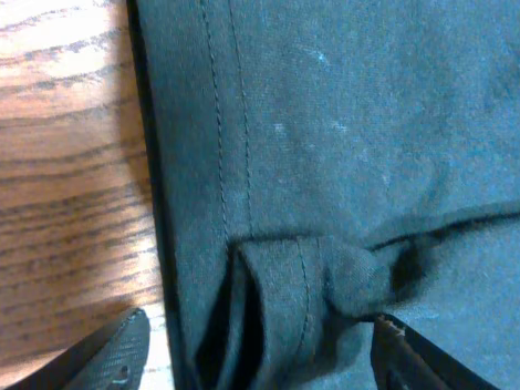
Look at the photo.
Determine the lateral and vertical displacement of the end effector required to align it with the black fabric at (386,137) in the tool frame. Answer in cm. right: 4.0, up: 3.9
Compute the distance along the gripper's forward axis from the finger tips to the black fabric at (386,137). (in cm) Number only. 4.2
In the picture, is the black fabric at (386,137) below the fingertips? no
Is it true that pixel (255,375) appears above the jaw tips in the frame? no
